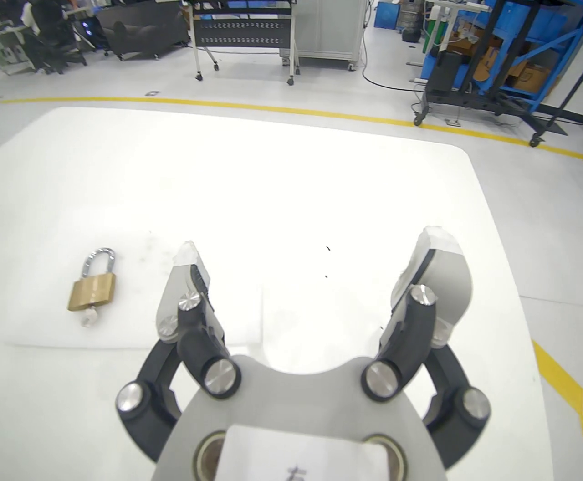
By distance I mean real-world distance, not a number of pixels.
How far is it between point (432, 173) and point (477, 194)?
7.5cm

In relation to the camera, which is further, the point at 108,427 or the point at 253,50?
the point at 253,50

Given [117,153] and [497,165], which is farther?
[497,165]

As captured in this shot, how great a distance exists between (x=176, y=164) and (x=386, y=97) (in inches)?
100.15

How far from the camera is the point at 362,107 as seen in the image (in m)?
2.094

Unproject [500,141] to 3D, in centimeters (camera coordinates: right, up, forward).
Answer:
(169.4, 71.9, 170.1)

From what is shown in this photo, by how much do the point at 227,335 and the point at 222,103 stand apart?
102.22 inches

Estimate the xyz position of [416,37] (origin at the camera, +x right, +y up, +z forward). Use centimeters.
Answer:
(232.8, 368.7, 393.1)

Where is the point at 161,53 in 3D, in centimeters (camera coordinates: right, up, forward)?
(-244.1, 317.5, 365.8)

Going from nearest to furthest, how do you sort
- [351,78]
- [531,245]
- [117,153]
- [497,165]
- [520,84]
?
[117,153] → [531,245] → [497,165] → [520,84] → [351,78]

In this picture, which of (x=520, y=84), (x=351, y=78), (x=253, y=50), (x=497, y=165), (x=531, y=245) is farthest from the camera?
(x=253, y=50)

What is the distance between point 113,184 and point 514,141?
2.623 meters

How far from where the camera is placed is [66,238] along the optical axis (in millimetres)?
283

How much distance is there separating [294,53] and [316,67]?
670 millimetres

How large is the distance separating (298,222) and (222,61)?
3981 mm

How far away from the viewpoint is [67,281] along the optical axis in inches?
9.66

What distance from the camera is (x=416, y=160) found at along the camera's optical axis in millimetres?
386

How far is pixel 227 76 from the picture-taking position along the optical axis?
2.744m

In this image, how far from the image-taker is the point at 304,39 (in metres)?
2.640

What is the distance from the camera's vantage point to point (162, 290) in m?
0.242

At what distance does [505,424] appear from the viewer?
0.172 m

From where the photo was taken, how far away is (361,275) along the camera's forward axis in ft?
0.843
